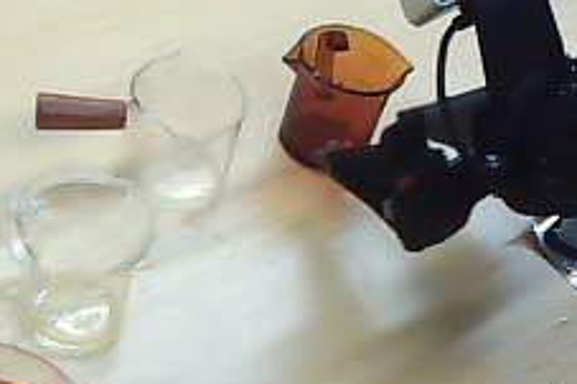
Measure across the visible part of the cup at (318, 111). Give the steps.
Real size ≈ 8.0 cm
Edge pixels: (293, 157), (365, 31)
Size in the image = √((365 − 293)² + (157 − 31)²) = 145 px
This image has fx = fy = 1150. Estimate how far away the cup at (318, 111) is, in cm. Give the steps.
Depth = focal length × real size / size in the image = 1150 × 8.0 / 145 = 63.4 cm
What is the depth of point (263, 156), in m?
0.636
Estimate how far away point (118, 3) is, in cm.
72.2
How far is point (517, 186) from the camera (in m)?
0.519
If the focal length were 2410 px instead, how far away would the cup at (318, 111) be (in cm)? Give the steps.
Depth = focal length × real size / size in the image = 2410 × 8.0 / 145 = 133.0 cm
